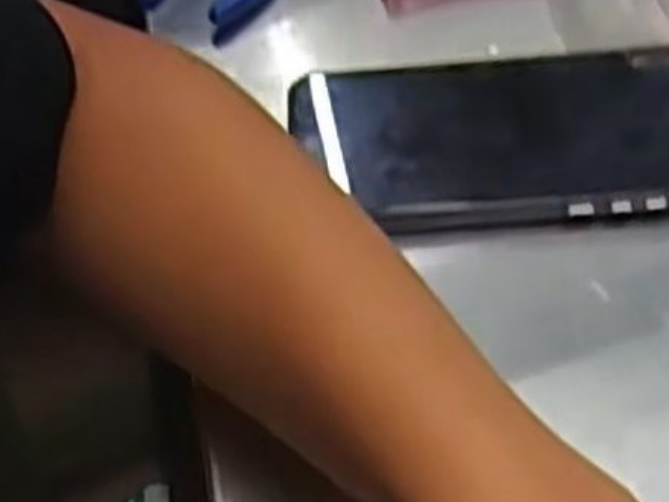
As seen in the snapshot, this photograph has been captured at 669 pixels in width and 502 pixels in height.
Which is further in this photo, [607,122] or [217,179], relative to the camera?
[607,122]

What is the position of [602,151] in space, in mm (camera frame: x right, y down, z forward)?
(99, -36, 419)

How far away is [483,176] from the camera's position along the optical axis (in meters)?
0.418

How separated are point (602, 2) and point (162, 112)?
23.6 cm

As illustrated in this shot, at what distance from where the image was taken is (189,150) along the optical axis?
0.340m

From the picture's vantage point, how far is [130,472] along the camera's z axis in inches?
45.15

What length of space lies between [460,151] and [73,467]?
0.818m

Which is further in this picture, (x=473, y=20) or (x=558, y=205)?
(x=473, y=20)

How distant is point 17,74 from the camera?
350 millimetres

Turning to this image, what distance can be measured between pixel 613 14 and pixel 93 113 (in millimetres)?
252

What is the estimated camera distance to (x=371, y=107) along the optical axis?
0.447m

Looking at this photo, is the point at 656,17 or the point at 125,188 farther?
the point at 656,17

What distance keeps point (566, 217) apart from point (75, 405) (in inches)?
31.12

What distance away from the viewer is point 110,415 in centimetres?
112.2

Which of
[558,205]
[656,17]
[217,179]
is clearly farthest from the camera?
[656,17]

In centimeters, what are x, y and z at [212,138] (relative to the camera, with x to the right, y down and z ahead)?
(-3.6, -3.3, 34.2)

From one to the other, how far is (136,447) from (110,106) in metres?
0.829

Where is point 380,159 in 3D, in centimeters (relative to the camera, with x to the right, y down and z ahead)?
(1.7, -3.4, 43.0)

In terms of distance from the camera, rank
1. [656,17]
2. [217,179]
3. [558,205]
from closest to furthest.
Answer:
[217,179], [558,205], [656,17]

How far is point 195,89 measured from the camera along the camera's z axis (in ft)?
1.182

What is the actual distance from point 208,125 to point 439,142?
0.116 meters

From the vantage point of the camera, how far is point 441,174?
422 millimetres

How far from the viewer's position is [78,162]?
347mm
